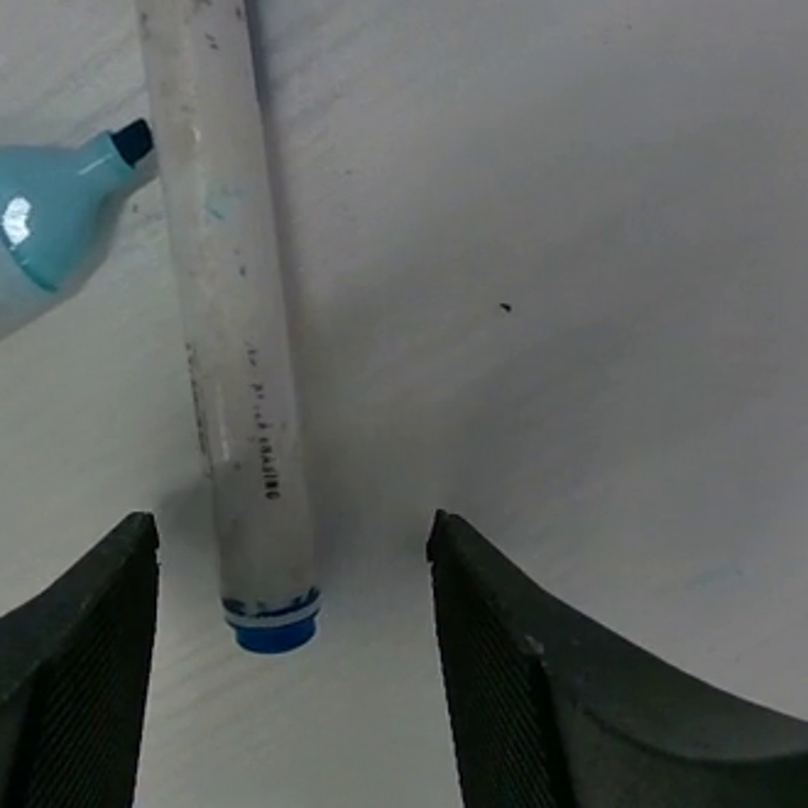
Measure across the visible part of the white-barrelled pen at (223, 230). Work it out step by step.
Physical span: about 1.5 cm
Opposite edges: (170, 238), (274, 223)
Span in the image = sqrt((274 - 170)^2 + (238 - 223)^2) = 105 px
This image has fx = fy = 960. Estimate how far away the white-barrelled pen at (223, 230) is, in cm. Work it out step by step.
Distance = focal length * physical span / span in the image = 960 * 1.5 / 105 = 13.7 cm
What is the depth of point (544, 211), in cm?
13.8
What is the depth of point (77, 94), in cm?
13.9
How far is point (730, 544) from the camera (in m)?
0.147
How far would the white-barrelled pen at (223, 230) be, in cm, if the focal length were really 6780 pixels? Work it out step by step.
Distance = focal length * physical span / span in the image = 6780 * 1.5 / 105 = 96.9 cm
